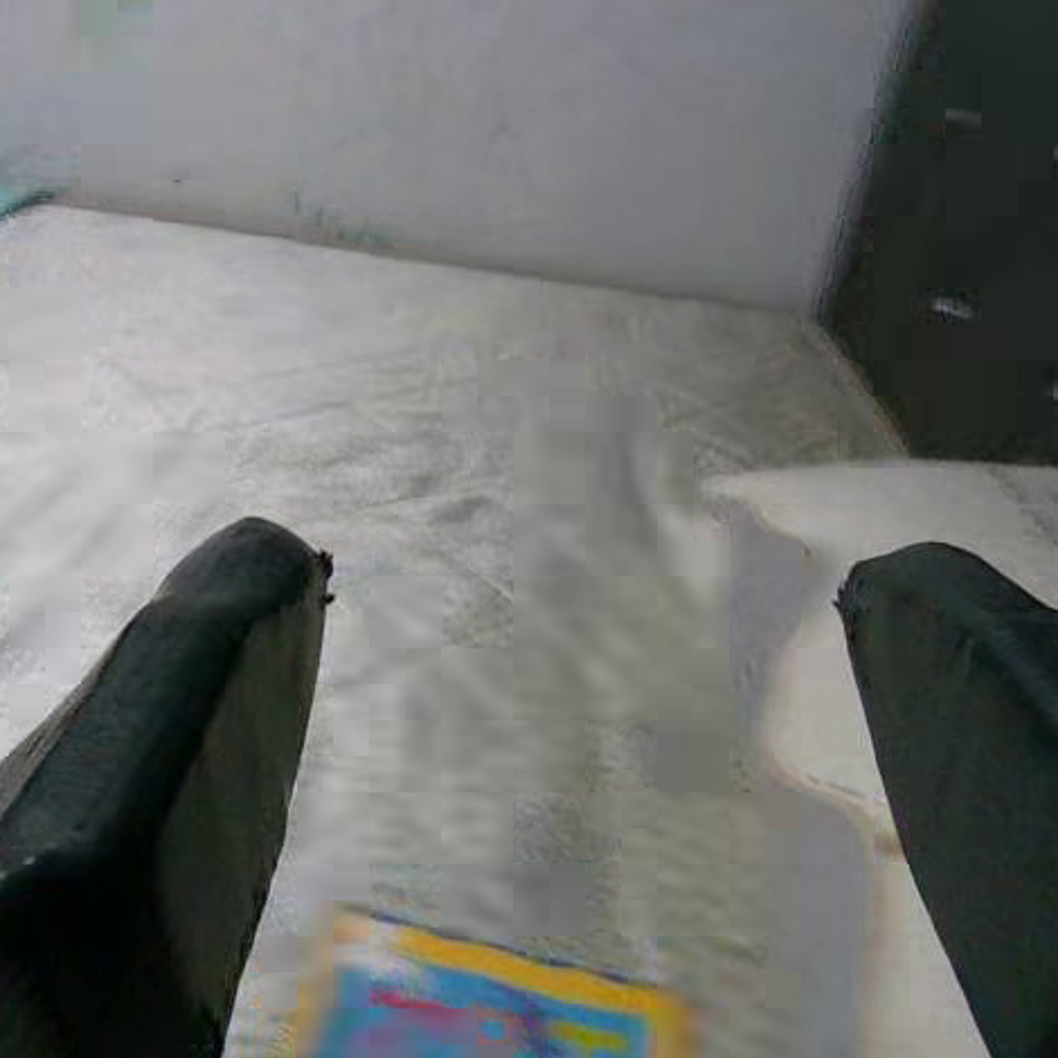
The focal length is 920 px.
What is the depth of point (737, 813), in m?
0.602
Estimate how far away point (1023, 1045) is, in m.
0.072
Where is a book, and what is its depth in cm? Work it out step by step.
Pixel: (401, 1002)
Edge pixels: (300, 994), (671, 994)
Apparent size = 671 − 300 = 371 px
Real size ≈ 19.3 cm
Depth = focal length × real size ÷ apparent size = 920 × 19.3 ÷ 371 = 47.9 cm
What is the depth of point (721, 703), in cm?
68.9
